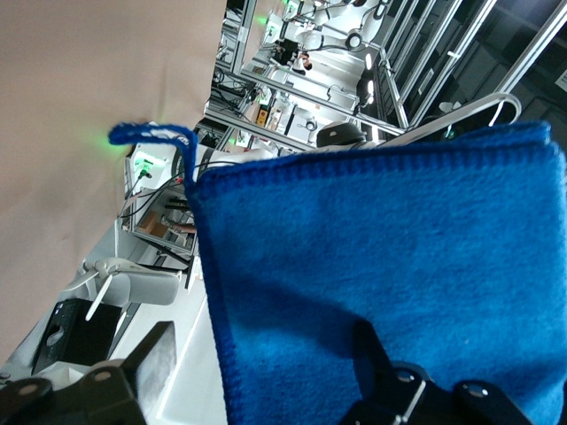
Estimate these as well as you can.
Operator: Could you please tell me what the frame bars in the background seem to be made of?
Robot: They seem to be made of silvery metal, perhaps aluminium.
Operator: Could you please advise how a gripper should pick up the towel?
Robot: Pinch a fold or an edge of the fabric firmly between the fingers, then lift it slowly so it doesn't slip.
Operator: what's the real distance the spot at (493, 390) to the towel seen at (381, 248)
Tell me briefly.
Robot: Straight line: 58mm.
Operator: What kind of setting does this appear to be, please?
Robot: It looks like an indoor lab or workshop, with metal frames and robotic equipment in the background.
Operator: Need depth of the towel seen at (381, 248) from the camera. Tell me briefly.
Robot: The depth is 136mm.
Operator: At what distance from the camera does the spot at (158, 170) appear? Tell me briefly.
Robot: Approximately 1182mm.
